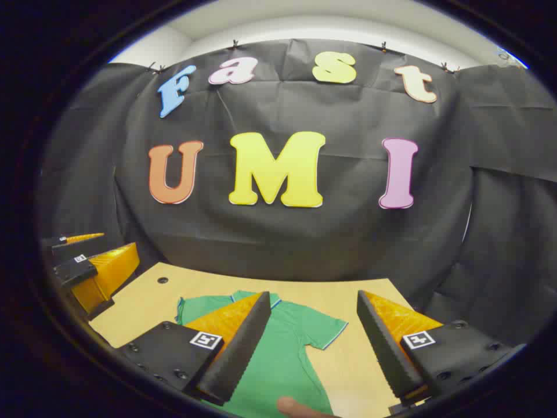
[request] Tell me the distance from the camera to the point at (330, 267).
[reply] 0.704m
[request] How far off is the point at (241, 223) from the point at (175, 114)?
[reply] 0.671m
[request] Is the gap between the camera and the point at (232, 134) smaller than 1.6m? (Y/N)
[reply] Y
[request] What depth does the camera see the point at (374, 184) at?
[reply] 0.614m
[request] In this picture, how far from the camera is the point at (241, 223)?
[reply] 0.713m
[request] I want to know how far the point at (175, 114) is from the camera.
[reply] 0.682m
